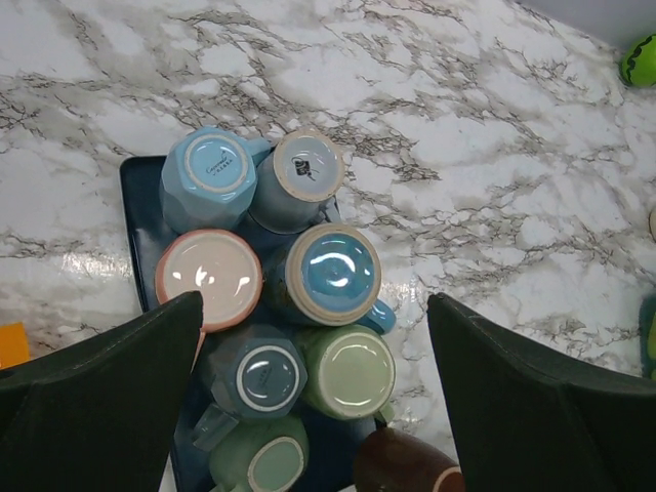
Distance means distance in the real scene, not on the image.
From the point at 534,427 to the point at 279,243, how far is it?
37.1cm

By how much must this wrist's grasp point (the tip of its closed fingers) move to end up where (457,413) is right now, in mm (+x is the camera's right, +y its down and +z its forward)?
(43, 28, -34)

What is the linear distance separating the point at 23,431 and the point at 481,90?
0.630 m

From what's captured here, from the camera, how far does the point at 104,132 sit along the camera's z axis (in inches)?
15.10

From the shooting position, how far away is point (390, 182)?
49.3 cm

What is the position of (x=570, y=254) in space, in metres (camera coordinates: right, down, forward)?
(0.354, 0.006, 0.587)

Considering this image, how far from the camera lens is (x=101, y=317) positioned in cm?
36.0

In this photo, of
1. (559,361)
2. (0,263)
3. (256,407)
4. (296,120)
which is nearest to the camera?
(559,361)

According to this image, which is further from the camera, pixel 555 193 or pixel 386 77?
pixel 555 193

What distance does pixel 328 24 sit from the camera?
1.627 feet

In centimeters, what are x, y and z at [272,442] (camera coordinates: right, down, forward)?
(-4.9, 16.1, 33.6)

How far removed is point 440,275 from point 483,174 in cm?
16.2

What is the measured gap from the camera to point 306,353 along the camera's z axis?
1.164 ft

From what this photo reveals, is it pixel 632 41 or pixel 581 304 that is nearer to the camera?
pixel 581 304

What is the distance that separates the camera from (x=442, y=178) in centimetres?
52.3

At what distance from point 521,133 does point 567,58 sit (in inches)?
7.57

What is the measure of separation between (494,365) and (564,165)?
0.635 m

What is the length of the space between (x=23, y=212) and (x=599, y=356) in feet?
2.375

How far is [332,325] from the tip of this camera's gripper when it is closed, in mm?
179

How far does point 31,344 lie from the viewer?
0.338m

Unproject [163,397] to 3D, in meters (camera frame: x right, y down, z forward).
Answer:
(-0.048, 0.042, 0.115)

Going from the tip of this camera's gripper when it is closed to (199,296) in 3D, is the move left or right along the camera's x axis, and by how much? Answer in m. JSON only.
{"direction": "left", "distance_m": 0.042}

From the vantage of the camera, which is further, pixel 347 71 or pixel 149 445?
pixel 347 71

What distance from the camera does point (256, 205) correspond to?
395mm

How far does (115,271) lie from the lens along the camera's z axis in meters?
0.369

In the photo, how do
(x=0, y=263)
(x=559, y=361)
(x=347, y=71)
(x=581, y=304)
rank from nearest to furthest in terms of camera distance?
1. (x=559, y=361)
2. (x=0, y=263)
3. (x=347, y=71)
4. (x=581, y=304)

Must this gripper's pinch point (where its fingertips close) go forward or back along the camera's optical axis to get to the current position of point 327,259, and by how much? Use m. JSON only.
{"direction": "forward", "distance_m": 0.174}
